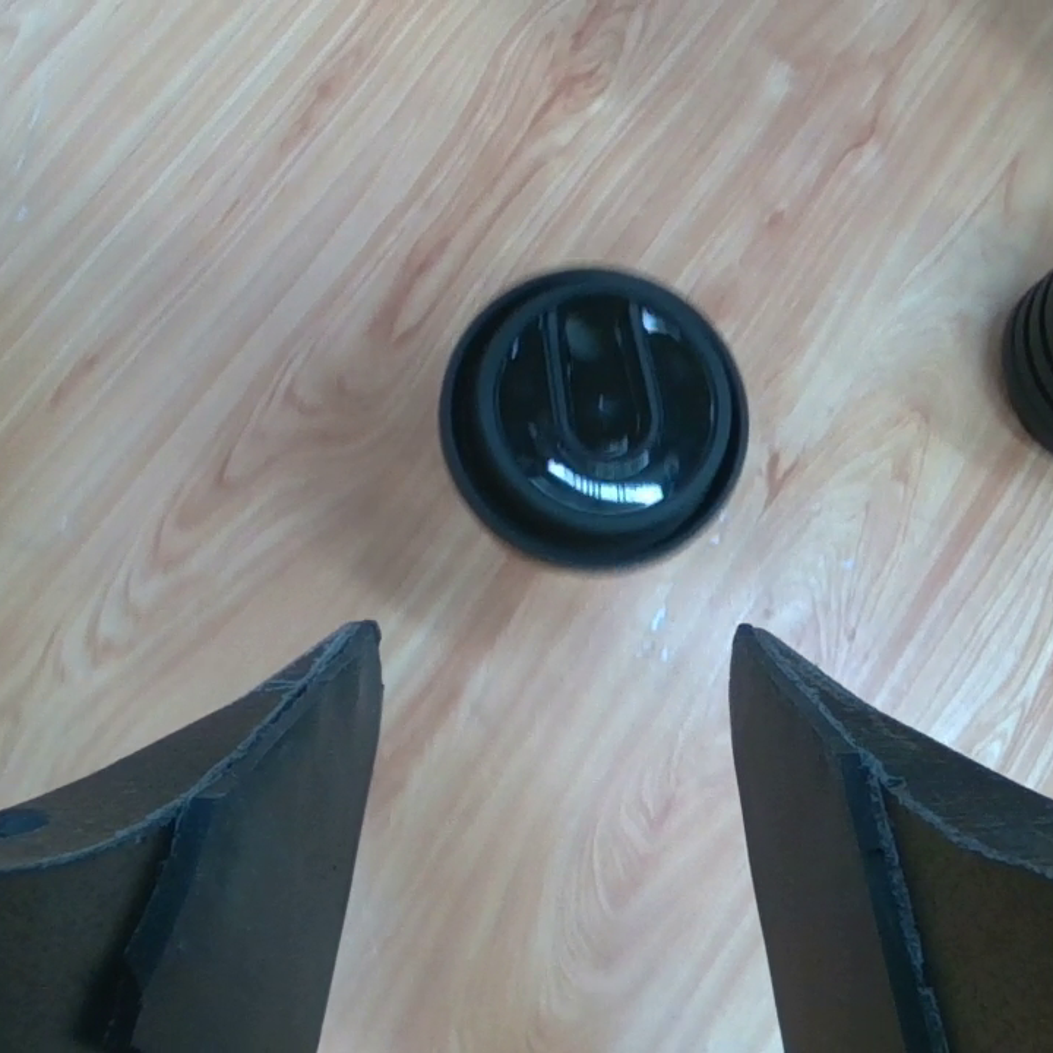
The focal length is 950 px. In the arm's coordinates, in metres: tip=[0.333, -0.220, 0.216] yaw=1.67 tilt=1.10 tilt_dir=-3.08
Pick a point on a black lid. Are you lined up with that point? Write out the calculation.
Black lid: at (594, 399)
Spot straight below the gripper: (508, 711)
Offset right in the picture ≈ 0.017 m
Offset up in the picture ≈ 0.079 m
Picture right, in the arm's axes = (cos(yaw), sin(yaw)) = (cos(1.67), sin(1.67)) = (-0.099, 0.995)
Picture up, in the arm's axes = (-sin(yaw), cos(yaw)) = (-0.995, -0.099)
Move = offset right · picture right + offset up · picture up = 0.017 · (-0.099, 0.995) + 0.079 · (-0.995, -0.099) = (-0.080, 0.009) m
Target = tip + move = (0.333, -0.220) + (-0.080, 0.009) = (0.253, -0.211) m
Length of the move = √((-0.080)² + 0.009²) = 0.081 m
Lined up (within 0.02 m)? 0.081 ≥ 0.02, so no
